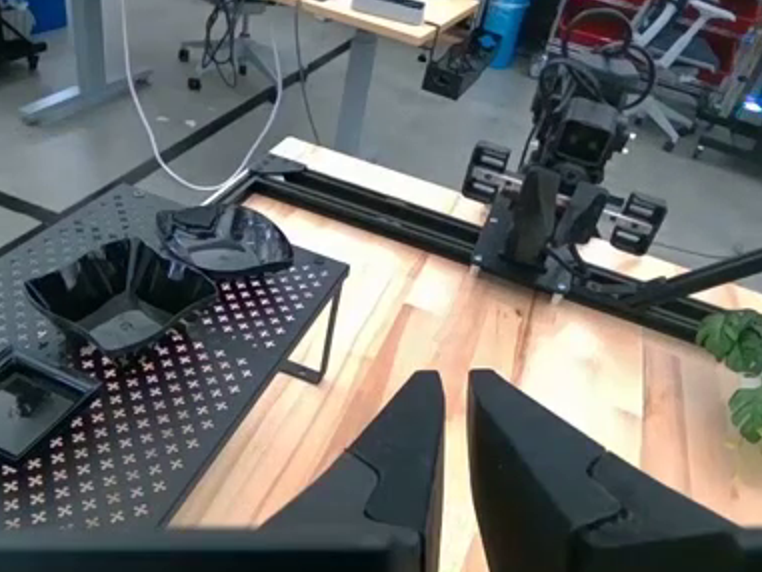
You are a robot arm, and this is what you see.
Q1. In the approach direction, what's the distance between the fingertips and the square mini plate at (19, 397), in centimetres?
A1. 21.5 centimetres

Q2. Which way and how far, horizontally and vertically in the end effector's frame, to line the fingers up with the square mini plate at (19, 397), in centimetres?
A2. 22.0 centimetres to the left, 11.9 centimetres down

